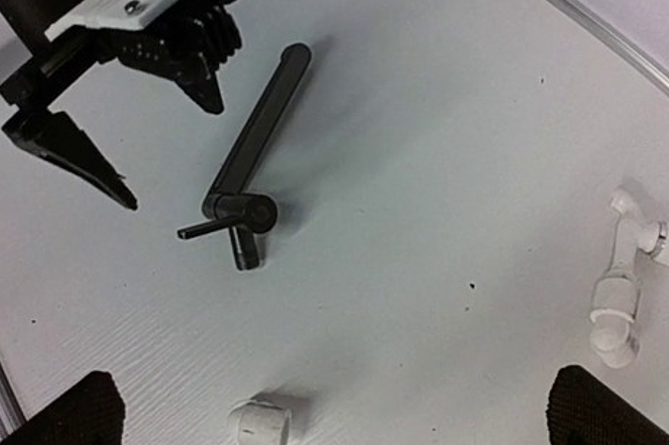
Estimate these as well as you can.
Query: gripper left or right of the faucet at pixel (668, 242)?
Result: Left
Query: To get to the faucet in this view, which way must the small white fitting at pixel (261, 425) slide, left or right?
Result: Right
